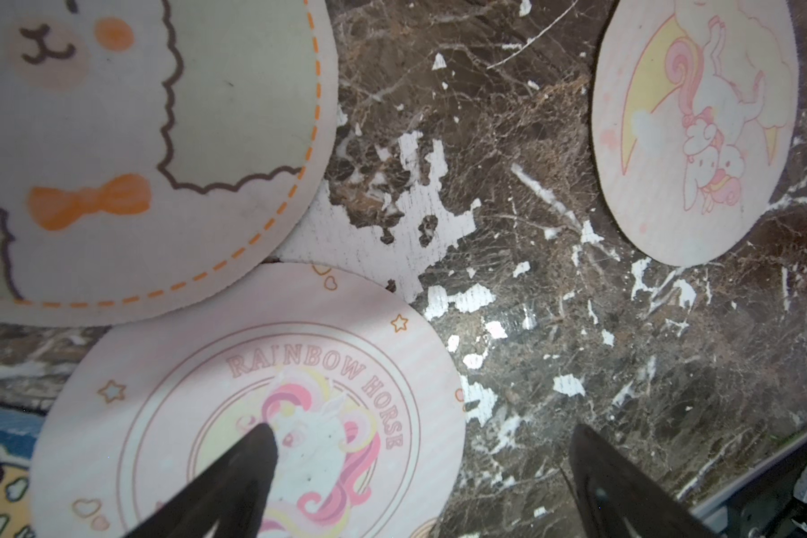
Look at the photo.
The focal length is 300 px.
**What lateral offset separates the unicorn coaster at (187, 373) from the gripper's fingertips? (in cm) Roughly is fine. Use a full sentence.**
To line the gripper up with the unicorn coaster at (187, 373), it needs to move 10 centimeters to the left.

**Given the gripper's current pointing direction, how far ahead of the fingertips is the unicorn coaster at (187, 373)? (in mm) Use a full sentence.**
In the gripper's forward direction, the gap from the tips to the unicorn coaster at (187, 373) measures 31 millimeters.

